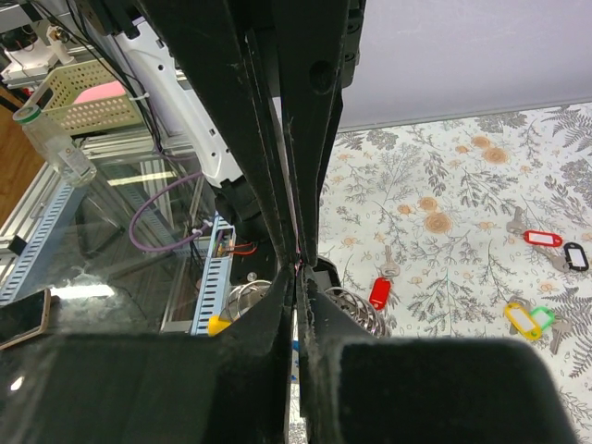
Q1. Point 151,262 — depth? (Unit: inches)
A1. 23.9 inches

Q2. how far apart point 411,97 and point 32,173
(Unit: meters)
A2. 2.122 meters

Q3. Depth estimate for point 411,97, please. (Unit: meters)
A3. 0.735 meters

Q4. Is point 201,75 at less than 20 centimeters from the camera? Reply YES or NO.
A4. YES

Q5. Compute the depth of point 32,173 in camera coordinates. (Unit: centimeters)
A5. 199.1 centimeters

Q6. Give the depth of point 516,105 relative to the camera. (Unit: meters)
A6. 0.728 meters

